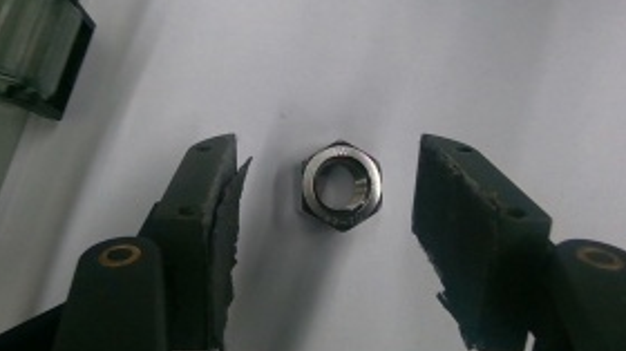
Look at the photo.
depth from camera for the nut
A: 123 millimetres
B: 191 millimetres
A

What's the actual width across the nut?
20 millimetres

